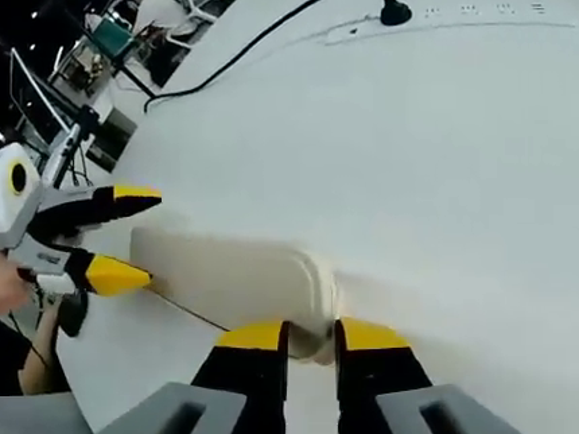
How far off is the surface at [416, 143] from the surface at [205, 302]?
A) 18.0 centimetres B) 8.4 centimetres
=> A
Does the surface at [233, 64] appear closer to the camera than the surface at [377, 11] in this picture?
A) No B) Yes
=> A
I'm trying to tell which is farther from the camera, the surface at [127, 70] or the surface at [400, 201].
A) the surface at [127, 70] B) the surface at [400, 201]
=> A
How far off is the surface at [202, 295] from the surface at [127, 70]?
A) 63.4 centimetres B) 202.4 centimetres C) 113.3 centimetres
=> B
